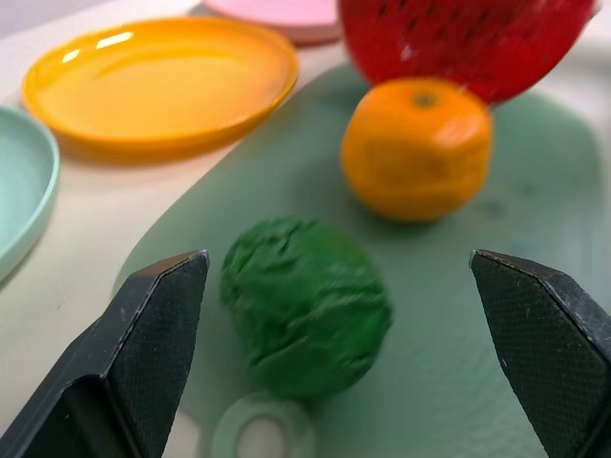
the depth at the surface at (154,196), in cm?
21.0 cm

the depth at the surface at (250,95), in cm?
28.2 cm

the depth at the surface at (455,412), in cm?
13.1 cm

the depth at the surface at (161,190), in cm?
21.3 cm

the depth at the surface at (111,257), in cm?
17.9 cm

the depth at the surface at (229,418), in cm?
12.9 cm

